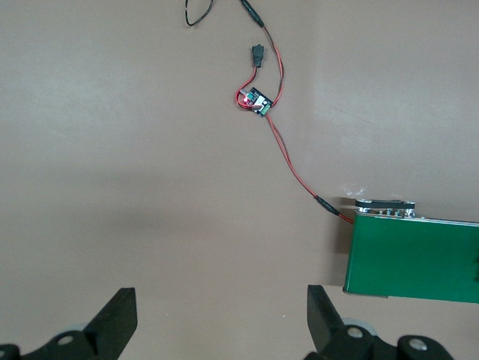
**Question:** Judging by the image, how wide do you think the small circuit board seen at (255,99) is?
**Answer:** 35 millimetres

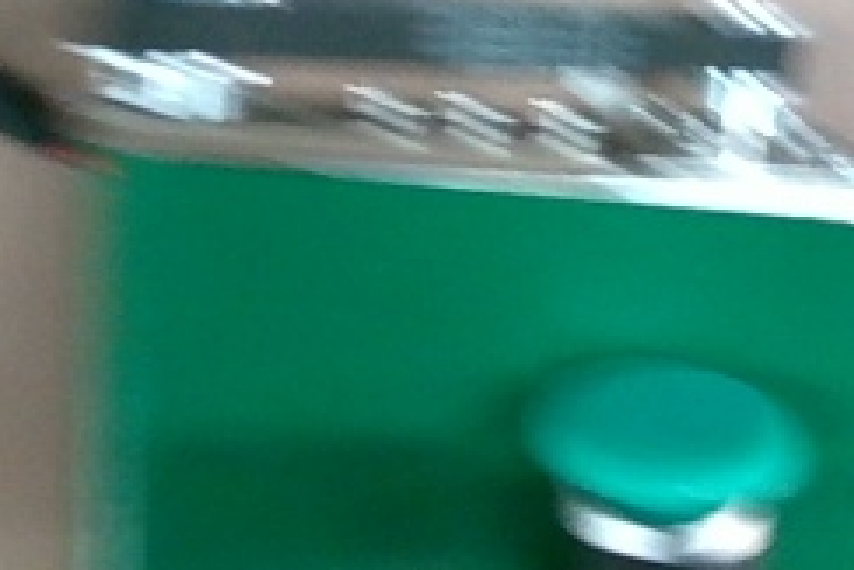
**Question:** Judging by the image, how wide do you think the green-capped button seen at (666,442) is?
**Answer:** 26 millimetres

